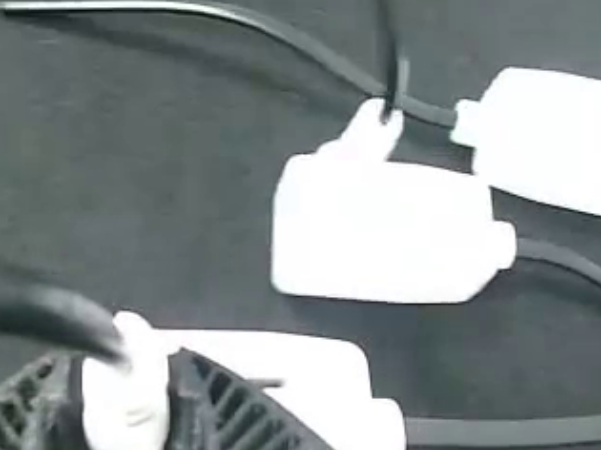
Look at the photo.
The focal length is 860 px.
In the real scene, the white two-prong plug @ (113, 428) and the spot at (37, 58) are separated by five inches, point to point.
In the real scene, the spot at (151, 94) and the spot at (357, 142) are separated by two inches, point to point.
In the real scene, the spot at (369, 6) and the spot at (20, 199) are separated by four inches, point to point.
In the real scene, the spot at (510, 353) and the spot at (8, 105) are separated by five inches, point to point.
The spot at (357, 142) appears at a camera distance of eight inches.
